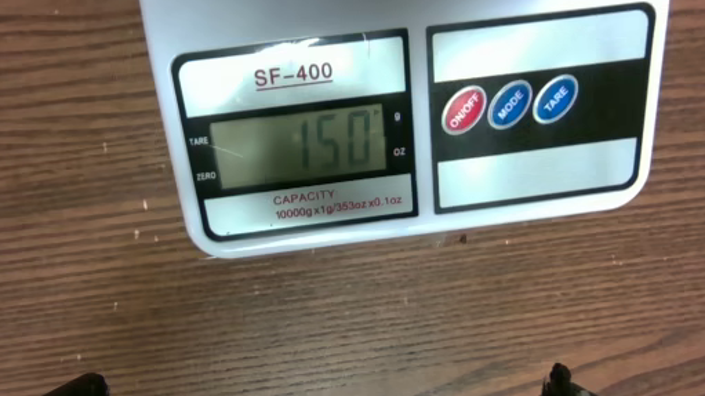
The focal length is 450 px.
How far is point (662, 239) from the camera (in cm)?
16.6
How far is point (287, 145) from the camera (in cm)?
13.5
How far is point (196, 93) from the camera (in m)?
0.129
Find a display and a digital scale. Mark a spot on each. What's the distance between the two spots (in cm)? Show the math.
Display: at (311, 145), depth ≈ 13.5 cm
Digital scale: at (381, 116), depth ≈ 13.4 cm
Gap in the image plane ≈ 2.3 cm
Depth gap = 13.5 − 13.4 = 0.1 cm
Straight-line distance = √(gap in the image plane² + depth gap²) = √(2.3² + 0.1²) = 2.3 cm
